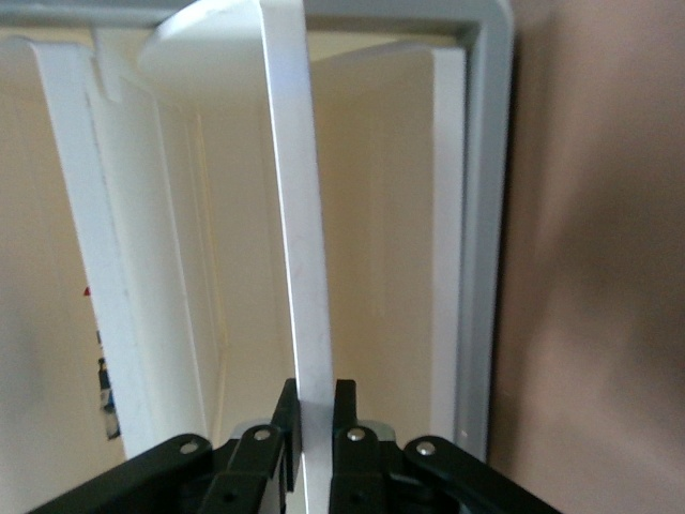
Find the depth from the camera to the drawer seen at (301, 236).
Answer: It's roughly 0.120 m from the lens.
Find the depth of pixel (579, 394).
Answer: It's roughly 0.139 m from the lens.
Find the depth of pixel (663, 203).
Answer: It's roughly 0.105 m from the lens.
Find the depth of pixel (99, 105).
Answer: It's roughly 0.139 m from the lens.
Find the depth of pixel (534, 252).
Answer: It's roughly 0.156 m from the lens.
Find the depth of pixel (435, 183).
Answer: It's roughly 0.169 m from the lens.
